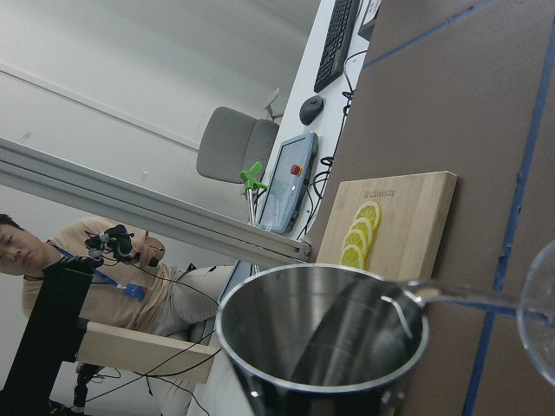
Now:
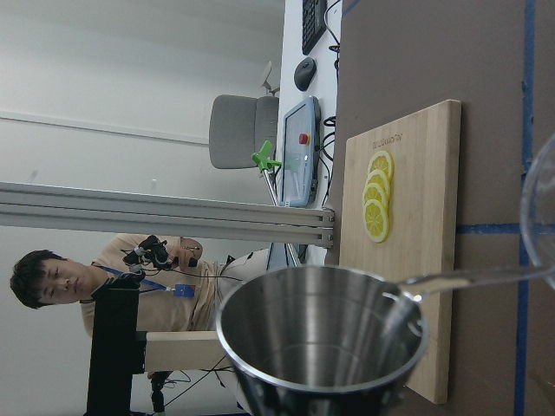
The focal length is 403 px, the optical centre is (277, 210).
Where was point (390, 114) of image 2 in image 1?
[388, 170]
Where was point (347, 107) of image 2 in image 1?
[347, 152]
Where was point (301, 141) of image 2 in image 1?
[292, 171]
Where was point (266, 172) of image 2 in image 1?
[251, 191]
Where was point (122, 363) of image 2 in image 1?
[55, 348]
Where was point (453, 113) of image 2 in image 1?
[448, 184]
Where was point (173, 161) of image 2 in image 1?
[158, 157]
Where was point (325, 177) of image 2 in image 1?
[307, 211]
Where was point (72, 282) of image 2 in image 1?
[22, 254]
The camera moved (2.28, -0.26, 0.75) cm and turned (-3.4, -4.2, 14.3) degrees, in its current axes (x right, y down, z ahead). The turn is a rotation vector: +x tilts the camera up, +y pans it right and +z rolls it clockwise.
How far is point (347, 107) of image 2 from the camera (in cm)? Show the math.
Match in image 1: (347, 152)
Lens distortion: small
With the camera's turn undone = (347, 152) rotated by (3.4, 4.2, -14.3) degrees = (359, 107)
Disparity in x = 359 - 347 = 12 px
Pixels from centre = 359 - 277 = 82 px
Depth = (focal length * move right - pixels from centre * move ahead) / disparity = (403 * 2.28 - 82 * 0.75) / 12 = (918.84 - 61.5) / 12 = 857.34 / 12 = 71.4 cm
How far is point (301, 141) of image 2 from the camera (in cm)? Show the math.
Match in image 1: (292, 171)
Lens distortion: small
With the camera's turn undone = (292, 171) rotated by (3.4, 4.2, -14.3) degrees = (308, 140)
Disparity in x = 308 - 301 = 7 px, too small to triangulate
Depth by eye ~ 106.3 cm
